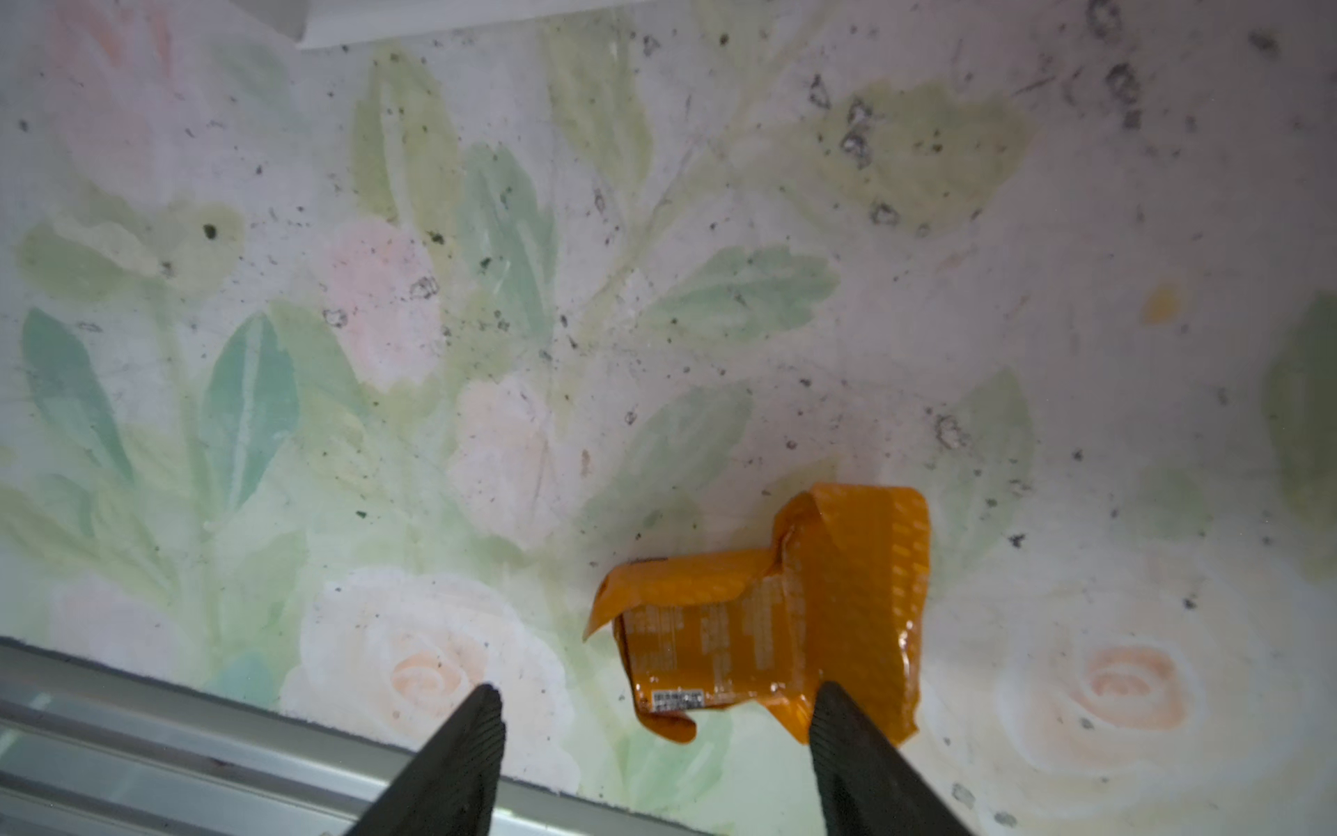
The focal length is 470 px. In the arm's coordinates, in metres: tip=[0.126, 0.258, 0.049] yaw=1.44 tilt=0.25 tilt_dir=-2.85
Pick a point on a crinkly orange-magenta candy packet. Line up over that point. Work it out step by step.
Crinkly orange-magenta candy packet: at (735, 628)
Where the gripper would land: (659, 639)
Gap right in the picture ≈ 0.019 m
Gap up in the picture ≈ 0.003 m
Picture right, in the arm's axes = (cos(yaw), sin(yaw)) = (cos(1.44), sin(1.44)) = (0.130, 0.991)
Picture up, in the arm's axes = (-sin(yaw), cos(yaw)) = (-0.991, 0.130)
Move = gap right * picture right + gap up * picture up = 0.019 * (0.130, 0.991) + 0.003 * (-0.991, 0.130) = (-0.001, 0.019) m
Target = tip + move = (0.126, 0.258) + (-0.001, 0.019) = (0.125, 0.277) m
Distance to move = sqrt((-0.001)^2 + 0.019^2) = 0.019 m
Lined up before the move (within 0.02 m)? 0.019 < 0.02, so yes
